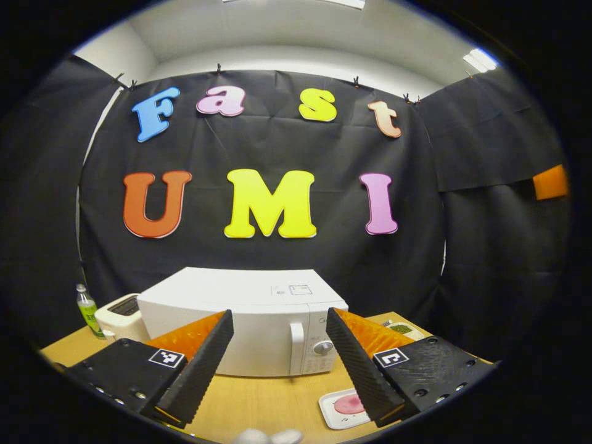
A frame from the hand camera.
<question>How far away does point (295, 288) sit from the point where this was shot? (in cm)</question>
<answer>It's 37.7 cm away.</answer>
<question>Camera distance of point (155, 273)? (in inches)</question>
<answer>It's 22.5 in away.</answer>
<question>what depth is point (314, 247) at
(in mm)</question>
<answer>It's roughly 726 mm from the lens.</answer>
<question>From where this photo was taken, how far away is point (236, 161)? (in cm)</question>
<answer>Maybe 68.3 cm.</answer>
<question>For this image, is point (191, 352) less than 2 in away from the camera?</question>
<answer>no</answer>
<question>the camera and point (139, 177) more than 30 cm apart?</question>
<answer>yes</answer>
